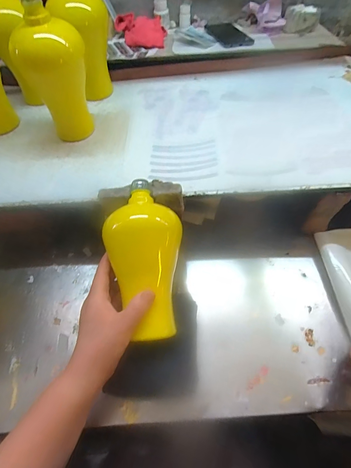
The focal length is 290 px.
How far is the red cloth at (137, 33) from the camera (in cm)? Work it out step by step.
Edges: (114, 28), (166, 32)
Real span ~ 12.9 cm
Span in pixels = sqrt((166 - 114)**2 + (32 - 28)**2) = 52 px
Distance from the camera = focal length * real span / span in pixels = 290 * 12.9 / 52 = 71.9 cm
